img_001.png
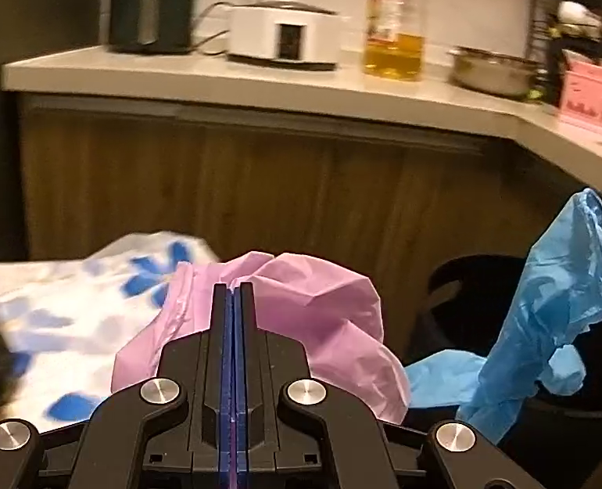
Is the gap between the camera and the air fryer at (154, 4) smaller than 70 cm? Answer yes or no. no
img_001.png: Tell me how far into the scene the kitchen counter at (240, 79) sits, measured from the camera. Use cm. 76.9 cm
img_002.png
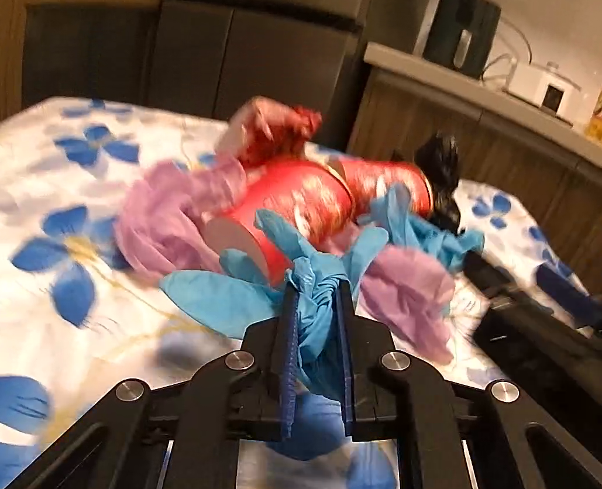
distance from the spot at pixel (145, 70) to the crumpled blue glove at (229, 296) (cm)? 127.5 cm
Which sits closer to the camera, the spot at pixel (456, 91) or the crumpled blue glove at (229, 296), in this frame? the crumpled blue glove at (229, 296)
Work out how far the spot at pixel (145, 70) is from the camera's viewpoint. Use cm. 109.3 cm
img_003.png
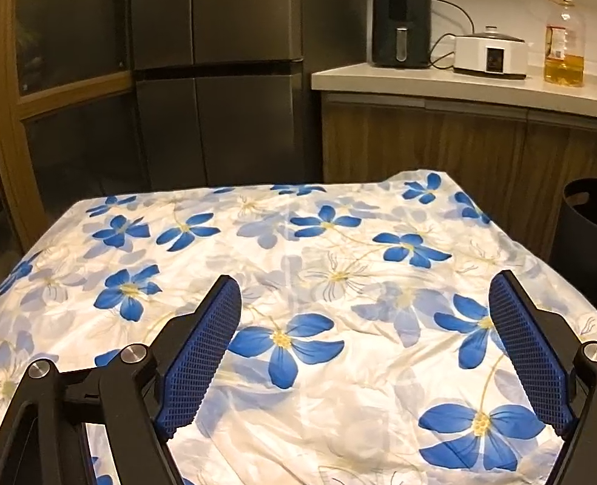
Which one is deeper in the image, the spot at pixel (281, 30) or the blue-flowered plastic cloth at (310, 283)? the spot at pixel (281, 30)
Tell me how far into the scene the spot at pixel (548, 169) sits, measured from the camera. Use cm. 84.7 cm
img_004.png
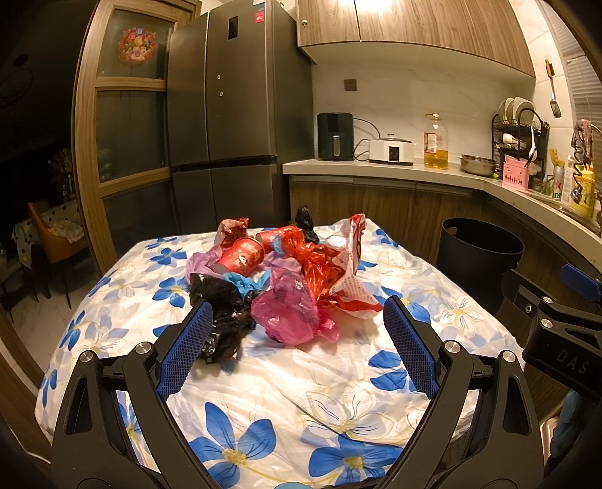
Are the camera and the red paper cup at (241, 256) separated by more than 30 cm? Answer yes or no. yes
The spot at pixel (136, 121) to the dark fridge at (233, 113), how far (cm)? 66.1 cm
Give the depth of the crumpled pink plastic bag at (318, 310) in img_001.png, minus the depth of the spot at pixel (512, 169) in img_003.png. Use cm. -76.6 cm
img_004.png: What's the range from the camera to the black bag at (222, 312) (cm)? 26.5 cm
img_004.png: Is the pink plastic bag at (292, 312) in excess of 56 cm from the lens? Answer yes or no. no
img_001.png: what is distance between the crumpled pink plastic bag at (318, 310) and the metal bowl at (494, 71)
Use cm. 118.7 cm
